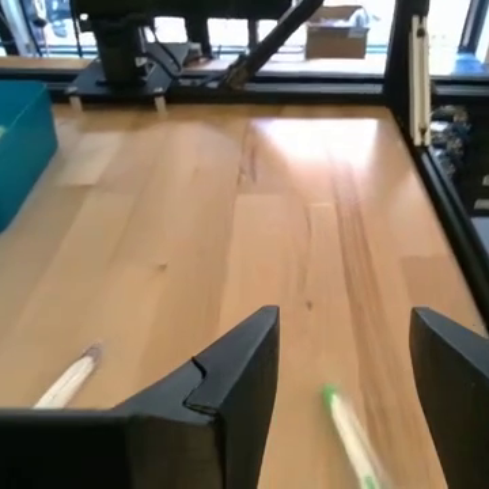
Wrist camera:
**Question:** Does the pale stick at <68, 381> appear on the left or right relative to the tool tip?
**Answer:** Left.

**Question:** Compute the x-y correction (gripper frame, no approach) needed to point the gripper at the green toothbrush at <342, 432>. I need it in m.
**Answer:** 0.012 meters right, 0.125 meters down.

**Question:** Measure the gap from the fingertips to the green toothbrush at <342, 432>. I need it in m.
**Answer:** 0.160 meters.

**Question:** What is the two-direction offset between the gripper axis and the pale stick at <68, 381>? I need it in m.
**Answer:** 0.152 meters left, 0.110 meters down.

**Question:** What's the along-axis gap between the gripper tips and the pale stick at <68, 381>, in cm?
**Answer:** 12.4 centimeters.

